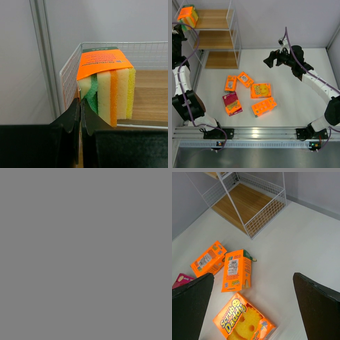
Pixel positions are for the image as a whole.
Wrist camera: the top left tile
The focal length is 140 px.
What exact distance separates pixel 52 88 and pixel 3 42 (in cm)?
22.9

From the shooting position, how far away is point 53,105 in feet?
1.53

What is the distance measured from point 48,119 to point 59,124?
38.9cm

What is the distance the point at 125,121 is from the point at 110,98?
48mm

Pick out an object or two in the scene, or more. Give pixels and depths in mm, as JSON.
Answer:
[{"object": "shelf", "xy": [161, 94], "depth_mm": 239}, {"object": "pack", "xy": [112, 94], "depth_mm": 152}]

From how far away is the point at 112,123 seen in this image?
16.2 cm

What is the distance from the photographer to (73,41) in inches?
15.14

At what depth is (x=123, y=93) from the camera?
0.15 m

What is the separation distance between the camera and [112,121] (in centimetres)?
16.2

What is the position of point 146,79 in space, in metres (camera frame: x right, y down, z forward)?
(0.133, -0.009, 0.296)

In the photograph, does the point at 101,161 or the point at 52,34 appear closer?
the point at 101,161

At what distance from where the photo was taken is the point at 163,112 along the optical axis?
0.20m

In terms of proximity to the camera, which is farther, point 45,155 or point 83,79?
point 83,79

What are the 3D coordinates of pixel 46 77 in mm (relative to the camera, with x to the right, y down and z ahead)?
(-116, -21, 414)

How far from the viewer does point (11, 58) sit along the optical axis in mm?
251

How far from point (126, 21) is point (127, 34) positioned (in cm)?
3.4

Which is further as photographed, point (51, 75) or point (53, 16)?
point (51, 75)

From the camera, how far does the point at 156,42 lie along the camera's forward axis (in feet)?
1.16
